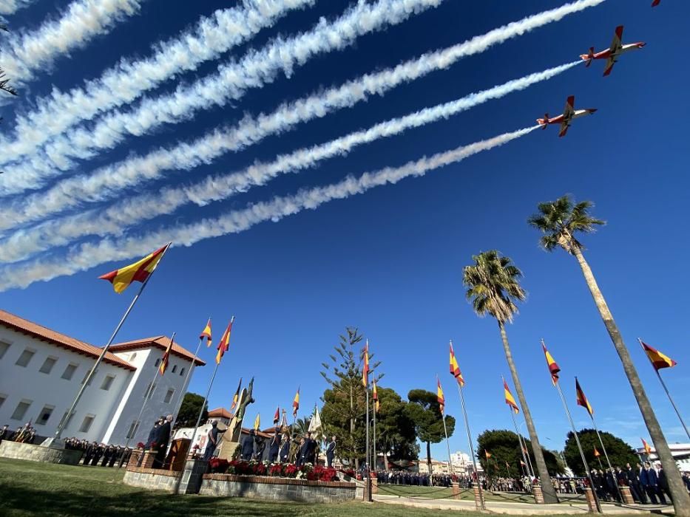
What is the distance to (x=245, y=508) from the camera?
27.0 feet

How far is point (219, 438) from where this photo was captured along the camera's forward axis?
36.4 metres

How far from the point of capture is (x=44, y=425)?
97.0ft

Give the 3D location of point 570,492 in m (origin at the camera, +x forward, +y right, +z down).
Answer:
(36.00, 24.48, 25.41)

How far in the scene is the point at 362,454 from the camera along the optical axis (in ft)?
115

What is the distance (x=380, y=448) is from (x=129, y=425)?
116 feet

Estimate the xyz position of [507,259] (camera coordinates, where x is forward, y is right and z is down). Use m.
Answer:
(26.06, 12.79, 0.09)

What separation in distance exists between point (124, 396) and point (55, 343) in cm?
899

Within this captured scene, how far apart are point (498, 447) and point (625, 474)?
103 feet

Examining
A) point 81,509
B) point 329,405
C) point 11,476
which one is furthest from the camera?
point 329,405

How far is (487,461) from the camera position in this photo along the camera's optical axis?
48.3 meters

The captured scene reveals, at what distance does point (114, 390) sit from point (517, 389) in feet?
128

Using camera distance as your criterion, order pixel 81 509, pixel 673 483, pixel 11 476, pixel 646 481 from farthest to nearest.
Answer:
pixel 646 481 → pixel 673 483 → pixel 11 476 → pixel 81 509

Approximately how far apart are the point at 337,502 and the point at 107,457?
19.9 meters

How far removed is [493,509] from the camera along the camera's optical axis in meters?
14.1

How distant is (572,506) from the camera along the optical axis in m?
15.5

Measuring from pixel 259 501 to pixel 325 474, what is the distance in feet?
11.8

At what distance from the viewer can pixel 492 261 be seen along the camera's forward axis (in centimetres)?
2575

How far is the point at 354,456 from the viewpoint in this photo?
114ft

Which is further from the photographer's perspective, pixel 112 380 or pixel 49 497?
pixel 112 380

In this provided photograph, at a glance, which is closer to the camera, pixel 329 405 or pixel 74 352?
pixel 74 352

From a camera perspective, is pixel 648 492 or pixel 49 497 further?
pixel 648 492

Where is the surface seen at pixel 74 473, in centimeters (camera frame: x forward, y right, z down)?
(1070, -873, 695)
